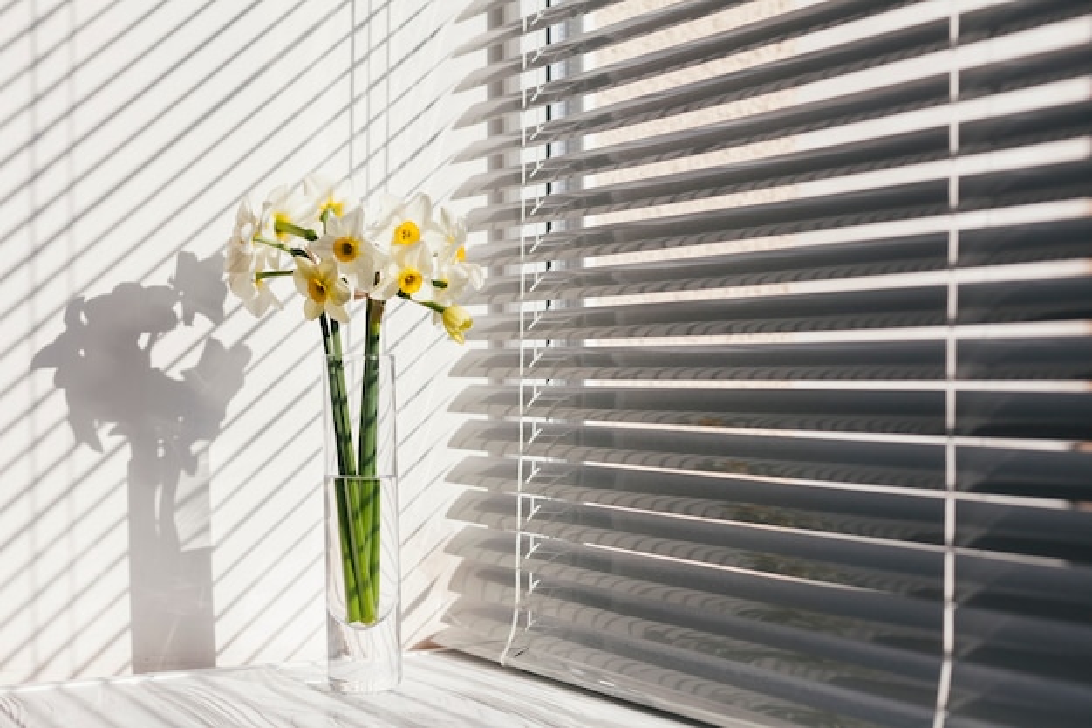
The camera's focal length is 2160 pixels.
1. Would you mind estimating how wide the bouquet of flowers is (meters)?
roughly 0.14 meters
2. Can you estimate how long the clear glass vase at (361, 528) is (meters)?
roughly 0.20 meters
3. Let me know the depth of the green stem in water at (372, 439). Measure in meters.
roughly 1.29 meters
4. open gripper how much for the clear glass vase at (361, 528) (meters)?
roughly 0.04 meters
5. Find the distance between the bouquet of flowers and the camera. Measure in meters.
roughly 1.26 meters
